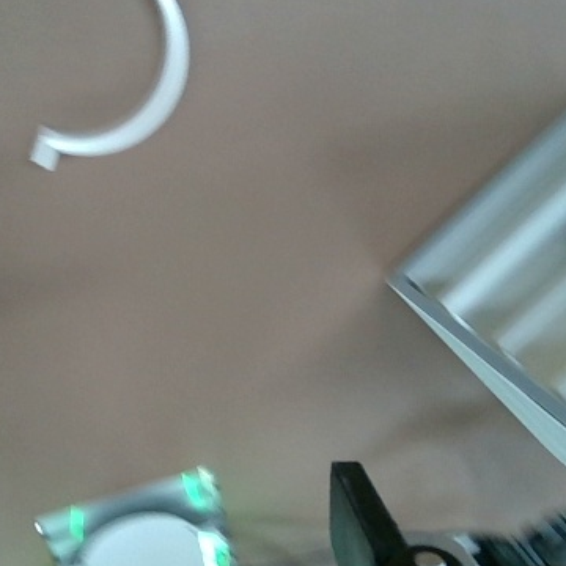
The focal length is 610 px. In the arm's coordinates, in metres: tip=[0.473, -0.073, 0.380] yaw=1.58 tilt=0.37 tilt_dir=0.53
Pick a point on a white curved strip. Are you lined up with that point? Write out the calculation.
White curved strip: pixel (151, 115)
Spot straight below the gripper: (93, 150)
Error right in the image ≈ 0.049 m
Error up in the image ≈ 0.026 m
Image right, in the arm's axes = (cos(yaw), sin(yaw)) = (cos(1.58), sin(1.58)) = (-0.009, 1.000)
Image up, in the arm's axes = (-sin(yaw), cos(yaw)) = (-1.000, -0.009)
Move = error right * image right + error up * image up = 0.049 * (-0.009, 1.000) + 0.026 * (-1.000, -0.009) = (-0.026, 0.049) m
Goal = tip + move = (0.473, -0.073) + (-0.026, 0.049) = (0.447, -0.024) m
Length of the move = sqrt((-0.026)^2 + 0.049^2) = 0.055 m
Lined up (within 0.02 m)? 0.055 >= 0.02, so no
